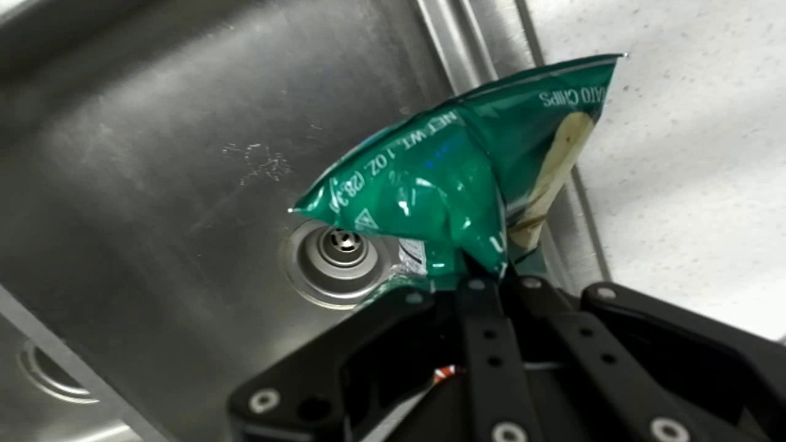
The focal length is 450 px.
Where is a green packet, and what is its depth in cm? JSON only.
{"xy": [449, 183], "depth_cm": 12.7}
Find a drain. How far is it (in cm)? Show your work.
Pixel: (336, 259)
Opposite edges: (283, 255), (383, 279)
Size in the image = √((383 - 283)² + (279 - 255)²) = 103 px
Real size ≈ 11.0 cm
Depth = focal length × real size / size in the image = 450 × 11.0 / 103 = 48.1 cm
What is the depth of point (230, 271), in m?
0.48
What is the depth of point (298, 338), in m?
0.52
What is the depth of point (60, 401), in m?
0.59
